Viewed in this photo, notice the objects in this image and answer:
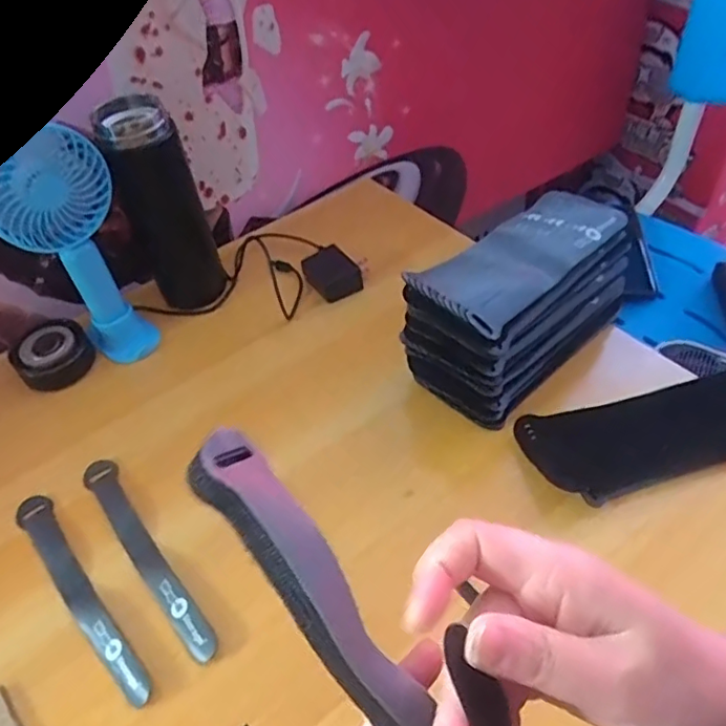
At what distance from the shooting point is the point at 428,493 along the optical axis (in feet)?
1.53

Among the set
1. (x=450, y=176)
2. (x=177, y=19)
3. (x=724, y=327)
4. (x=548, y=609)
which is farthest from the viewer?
(x=450, y=176)

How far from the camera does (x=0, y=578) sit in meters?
0.46

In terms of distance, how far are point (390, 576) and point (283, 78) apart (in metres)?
0.61

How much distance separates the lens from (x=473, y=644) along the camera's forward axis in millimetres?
186

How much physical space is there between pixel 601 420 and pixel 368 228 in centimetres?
34.9

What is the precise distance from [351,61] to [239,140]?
0.19m

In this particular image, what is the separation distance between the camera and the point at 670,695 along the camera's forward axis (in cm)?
20.0

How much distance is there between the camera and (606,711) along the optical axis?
0.637 ft

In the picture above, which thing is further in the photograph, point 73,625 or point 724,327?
point 724,327

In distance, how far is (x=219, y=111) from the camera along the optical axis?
71.4 centimetres

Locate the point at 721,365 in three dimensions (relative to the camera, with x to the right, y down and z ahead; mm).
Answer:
(364, 3, 615)

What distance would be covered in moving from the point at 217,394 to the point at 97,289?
0.545 ft

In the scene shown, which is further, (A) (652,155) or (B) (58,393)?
(A) (652,155)

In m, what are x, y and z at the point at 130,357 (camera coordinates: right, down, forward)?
(-0.240, -0.006, 0.625)

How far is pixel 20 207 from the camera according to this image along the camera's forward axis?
1.729ft

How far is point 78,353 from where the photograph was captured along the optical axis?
0.62m

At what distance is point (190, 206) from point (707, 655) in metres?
0.57

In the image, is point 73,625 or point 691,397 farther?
point 691,397

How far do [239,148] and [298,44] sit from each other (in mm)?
150

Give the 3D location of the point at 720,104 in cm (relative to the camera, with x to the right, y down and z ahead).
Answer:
(67.1, -48.5, 113.5)

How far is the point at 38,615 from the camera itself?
434 millimetres

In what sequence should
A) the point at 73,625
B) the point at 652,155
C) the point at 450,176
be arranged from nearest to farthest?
the point at 73,625 < the point at 450,176 < the point at 652,155
